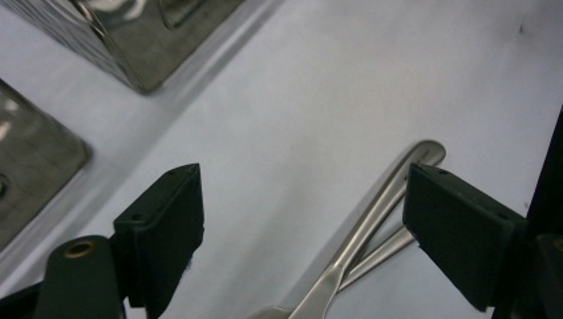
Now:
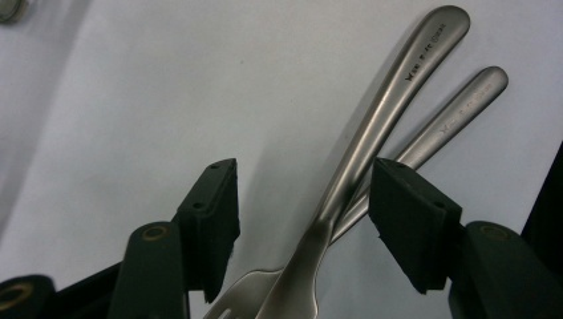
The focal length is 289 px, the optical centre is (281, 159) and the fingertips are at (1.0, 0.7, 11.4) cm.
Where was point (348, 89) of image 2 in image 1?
[362, 179]
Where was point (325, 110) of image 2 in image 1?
[344, 190]
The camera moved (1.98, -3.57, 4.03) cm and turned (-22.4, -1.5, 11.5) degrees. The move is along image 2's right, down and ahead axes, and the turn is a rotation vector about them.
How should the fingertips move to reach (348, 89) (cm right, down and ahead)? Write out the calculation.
In image 1: (362, 179)
Lens distortion: small
Without the rotation = (362, 179) rotated by (22.4, 1.5, -11.5) degrees = (366, 44)
Shift in y = 44 − 89 = -45 px
Pixels from centre = 44 − 159 = -115 px
Depth = (focal length × move down − pixels from centre × move ahead) / shift = (289 × (-3.57) − (-115) × 4.03) / (-45) = (-1031.73 − (-463.45)) / (-45) = -568.28 / (-45) = 12.6 cm
Right of the camera = (x − centre x) × depth / focal length = (348 − 281) × 12.6 / 289 = 2.9 cm
Down from the camera = (y − centre y) × depth / focal length = (89 − 159) × 12.6 / 289 = -3.1 cm
Offset = (right, down, depth) − fingertips = (2.9, -3.1, 12.6) − (1.0, 0.7, 11.4) = (1.9, -3.8, 1.2) cm
Between the fingers? no
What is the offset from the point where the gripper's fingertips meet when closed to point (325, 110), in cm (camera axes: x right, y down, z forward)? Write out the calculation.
In image 1: (344, 190)
Lens distortion: small
Without the rotation = (344, 190) rotated by (22.4, 1.5, -11.5) degrees = (348, 60)
Shift in y = 60 − 110 = -50 px
Pixels from centre = 60 − 159 = -99 px
Depth = (focal length × move down − pixels from centre × move ahead) / shift = (289 × (-3.57) − (-99) × 4.03) / (-50) = (-1031.73 − (-398.97)) / (-50) = -632.76 / (-50) = 12.7 cm
Right of the camera = (x − centre x) × depth / focal length = (325 − 281) × 12.7 / 289 = 1.9 cm
Down from the camera = (y − centre y) × depth / focal length = (110 − 159) × 12.7 / 289 = -2.2 cm
Offset = (right, down, depth) − fingertips = (1.9, -2.2, 12.7) − (1.0, 0.7, 11.4) = (0.9, -2.9, 1.3) cm
Between the fingers? no
